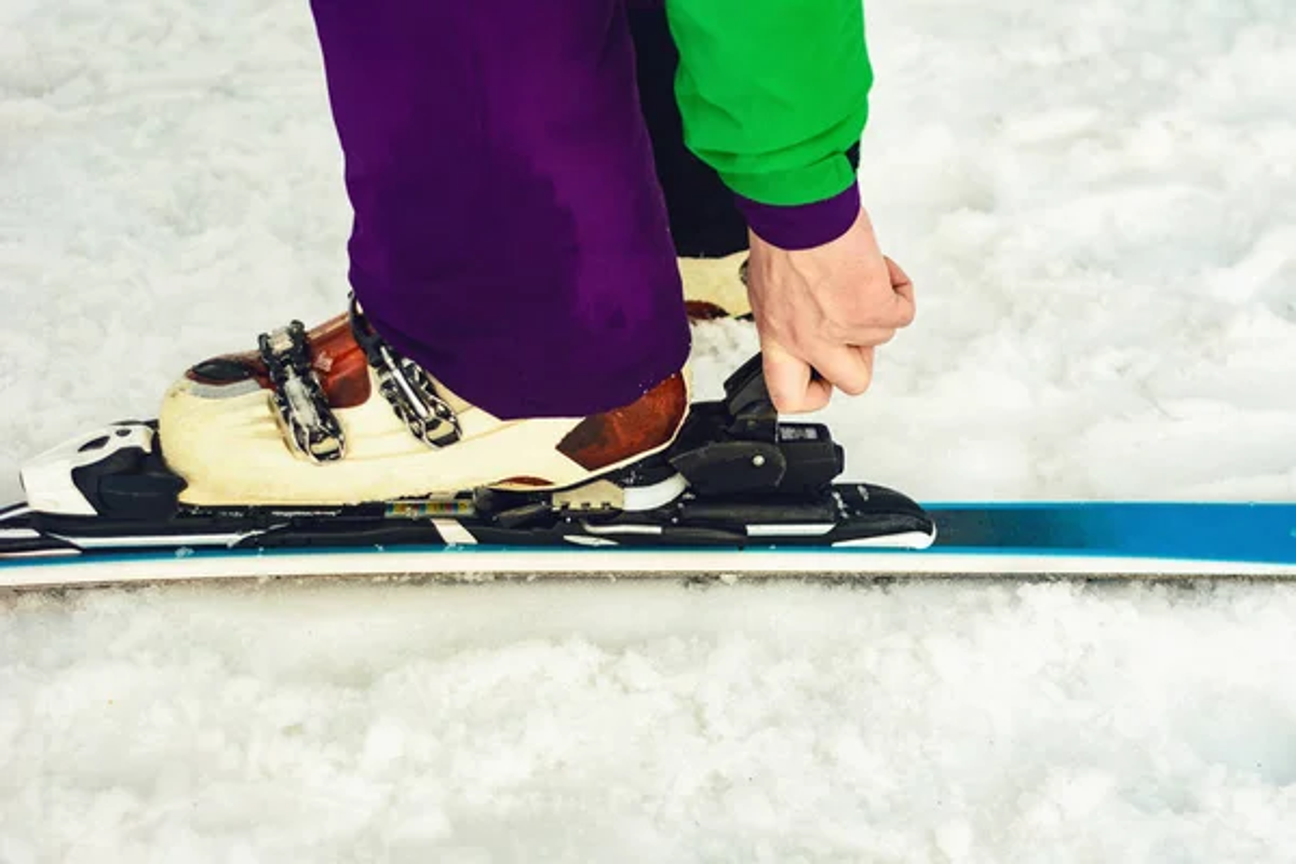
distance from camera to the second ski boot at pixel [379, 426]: 1140 mm.
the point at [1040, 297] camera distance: 1423 mm.
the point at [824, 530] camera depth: 1201 mm.
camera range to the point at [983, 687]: 1132 mm.
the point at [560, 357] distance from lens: 1052 mm.
